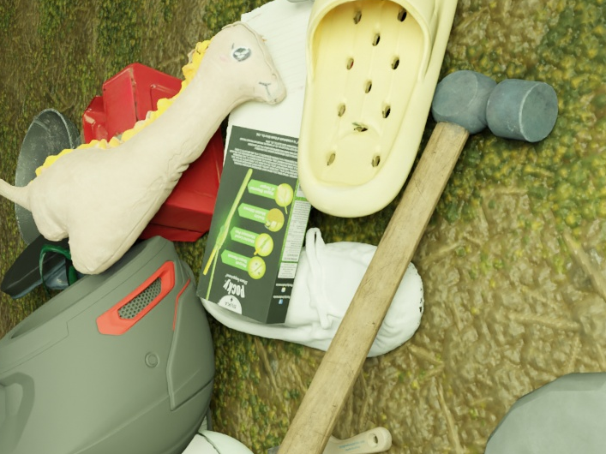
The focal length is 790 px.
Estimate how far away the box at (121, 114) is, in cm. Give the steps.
Edges: (118, 72), (207, 231)
Physical size parallel to the image plane ≈ 18.9 cm
Apparent size = √((207 - 118)² + (231 - 72)²) = 182 px
Depth = focal length × physical size / apparent size = 790 × 18.9 / 182 = 82.0 cm
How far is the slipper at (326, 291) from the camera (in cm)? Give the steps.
Edges: (203, 300), (402, 344)
Physical size parallel to the image plane ≈ 17.5 cm
Apparent size = √((402 - 203)² + (344 - 300)²) = 204 px
Depth = focal length × physical size / apparent size = 790 × 17.5 / 204 = 67.8 cm
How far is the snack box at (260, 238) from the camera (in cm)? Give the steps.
Edges: (278, 133), (239, 314)
Physical size parallel to the image plane ≈ 15.2 cm
Apparent size = √((278 - 239)² + (314 - 133)²) = 185 px
Depth = focal length × physical size / apparent size = 790 × 15.2 / 185 = 64.9 cm
